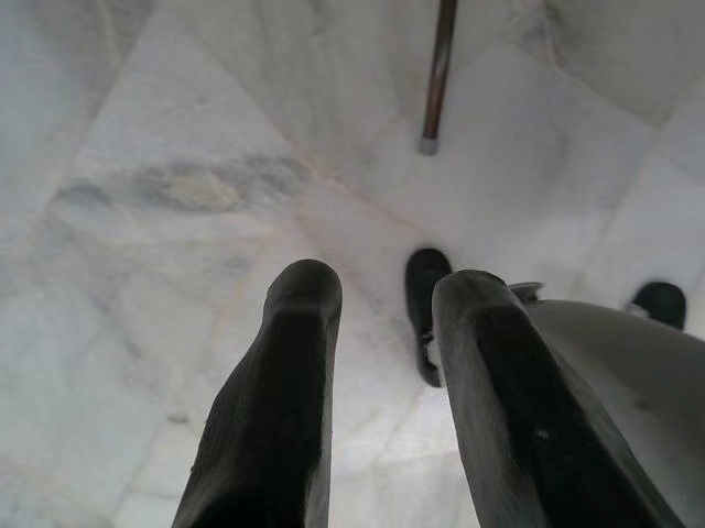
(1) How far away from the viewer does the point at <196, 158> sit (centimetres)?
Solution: It's roughly 64.3 cm from the lens.
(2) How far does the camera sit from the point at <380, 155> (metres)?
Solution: Around 0.625 m.
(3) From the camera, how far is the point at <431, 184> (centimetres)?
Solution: The point at <431, 184> sits about 62.0 cm away.
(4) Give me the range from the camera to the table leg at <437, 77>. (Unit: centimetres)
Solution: The table leg at <437, 77> sits about 53.2 cm away.
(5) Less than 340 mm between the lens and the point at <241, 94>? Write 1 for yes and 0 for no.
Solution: 0
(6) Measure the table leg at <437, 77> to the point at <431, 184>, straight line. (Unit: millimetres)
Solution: I get 142 mm.
